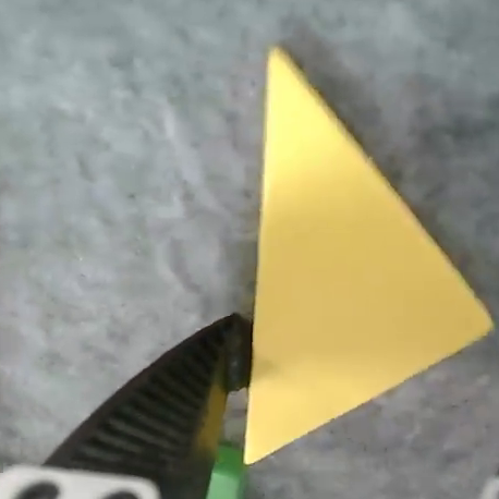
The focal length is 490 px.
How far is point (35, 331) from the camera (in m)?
0.115
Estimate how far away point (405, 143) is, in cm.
8.8
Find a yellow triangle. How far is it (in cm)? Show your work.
Pixel: (363, 303)
Opposite edges: (260, 255), (453, 267)
Span in the image = √((453 − 260)² + (267 − 255)²) = 193 px
True span ≈ 3.8 cm
Distance = focal length × true span ÷ span in the image = 490 × 3.8 ÷ 193 = 9.6 cm
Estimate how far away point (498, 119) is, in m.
0.085
